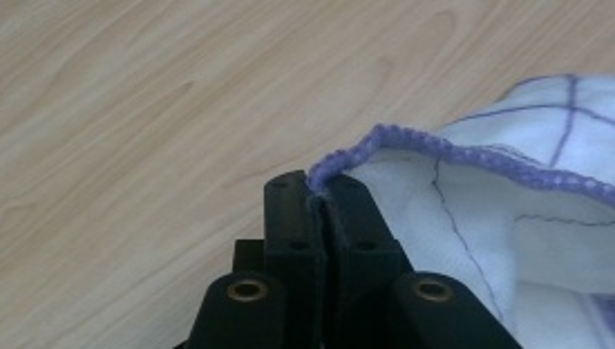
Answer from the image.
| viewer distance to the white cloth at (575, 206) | 141 millimeters. |
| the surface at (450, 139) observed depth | 162 millimeters. |
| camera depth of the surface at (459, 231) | 138 millimeters. |
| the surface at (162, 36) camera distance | 254 millimeters. |
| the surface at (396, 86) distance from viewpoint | 226 millimeters. |
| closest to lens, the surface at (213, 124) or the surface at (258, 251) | The surface at (258, 251). |
